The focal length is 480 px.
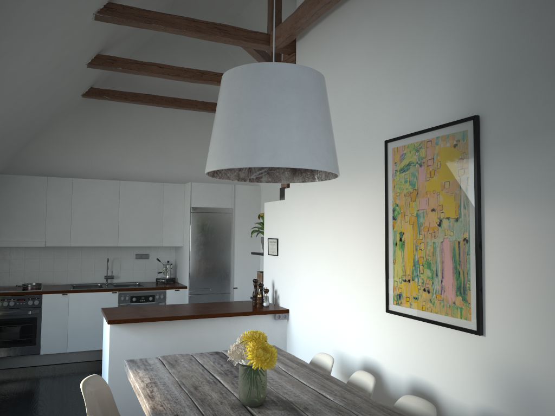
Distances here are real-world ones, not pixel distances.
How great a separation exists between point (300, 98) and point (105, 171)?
5399 mm

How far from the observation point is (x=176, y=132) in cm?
744

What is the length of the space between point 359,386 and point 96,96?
5.35m

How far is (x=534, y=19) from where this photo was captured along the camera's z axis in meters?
2.33

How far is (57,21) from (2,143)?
2.18 metres

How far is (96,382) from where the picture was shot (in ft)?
9.35

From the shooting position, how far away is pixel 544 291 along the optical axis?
2236 millimetres

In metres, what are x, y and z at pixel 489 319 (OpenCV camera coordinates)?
(1.11, 0.58, 2.52)

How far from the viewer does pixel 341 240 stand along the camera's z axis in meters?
3.87

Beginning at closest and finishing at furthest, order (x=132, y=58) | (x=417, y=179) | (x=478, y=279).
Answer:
(x=478, y=279), (x=417, y=179), (x=132, y=58)

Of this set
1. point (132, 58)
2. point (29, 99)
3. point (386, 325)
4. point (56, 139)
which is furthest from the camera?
point (132, 58)

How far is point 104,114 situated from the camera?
7.01 meters

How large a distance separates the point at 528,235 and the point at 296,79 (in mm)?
1349

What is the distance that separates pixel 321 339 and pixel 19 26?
3219 mm

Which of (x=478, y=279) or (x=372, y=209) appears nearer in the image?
(x=478, y=279)

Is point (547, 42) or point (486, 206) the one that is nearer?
point (547, 42)

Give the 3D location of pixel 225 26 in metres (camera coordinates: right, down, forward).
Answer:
(-0.49, -1.71, 4.53)

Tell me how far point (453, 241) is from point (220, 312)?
243cm

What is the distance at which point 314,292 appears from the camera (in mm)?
4246

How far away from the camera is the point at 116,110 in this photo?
708 centimetres

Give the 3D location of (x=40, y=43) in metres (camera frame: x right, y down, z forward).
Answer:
(-1.78, -1.23, 3.60)

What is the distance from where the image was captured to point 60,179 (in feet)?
20.7

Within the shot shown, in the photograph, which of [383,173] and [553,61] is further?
[383,173]
